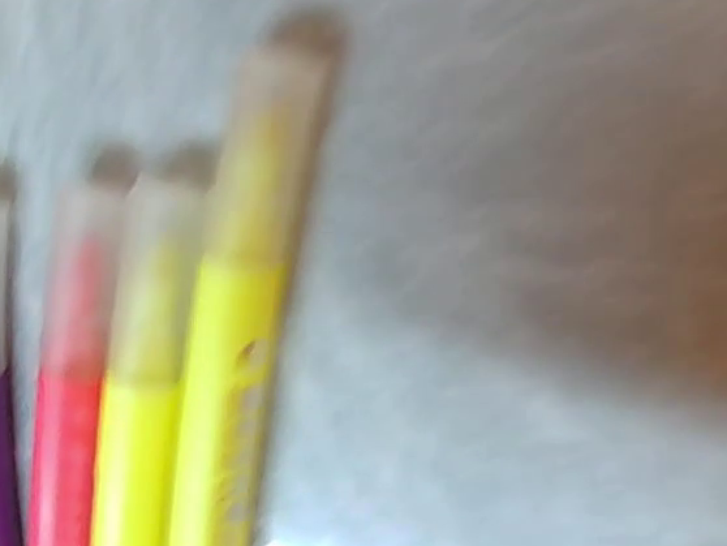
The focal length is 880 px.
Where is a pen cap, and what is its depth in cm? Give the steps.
Pixel: (256, 201)
Endpoints: (241, 261), (293, 47)
Size in the image = √((293 − 241)² + (261 − 47)²) = 220 px
True size ≈ 3.8 cm
Depth = focal length × true size / size in the image = 880 × 3.8 / 220 = 15.2 cm
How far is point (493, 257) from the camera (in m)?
0.145
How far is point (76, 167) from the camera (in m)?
0.162
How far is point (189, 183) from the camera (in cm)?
15.6
